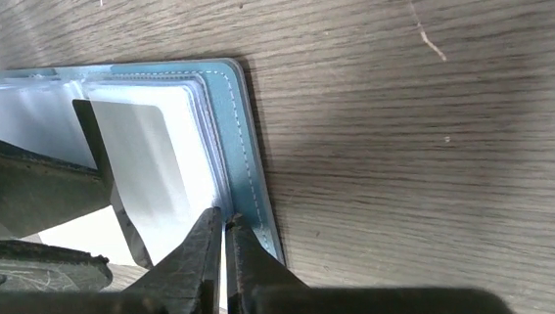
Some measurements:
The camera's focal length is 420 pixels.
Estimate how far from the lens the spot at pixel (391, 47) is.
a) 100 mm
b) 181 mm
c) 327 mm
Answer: a)
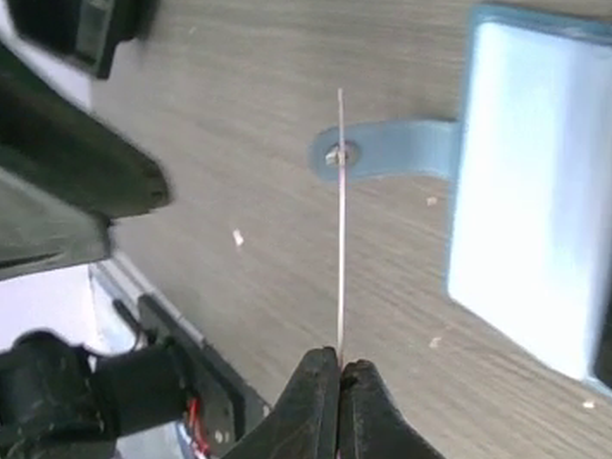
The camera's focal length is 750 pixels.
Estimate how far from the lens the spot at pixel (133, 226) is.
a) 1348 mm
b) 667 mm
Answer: b)
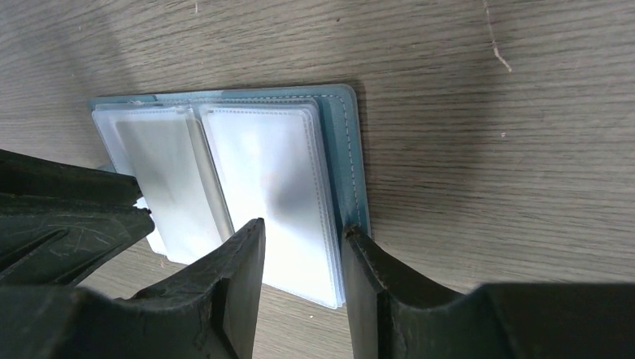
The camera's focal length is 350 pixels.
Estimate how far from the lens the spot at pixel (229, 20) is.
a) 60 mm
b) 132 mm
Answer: b)
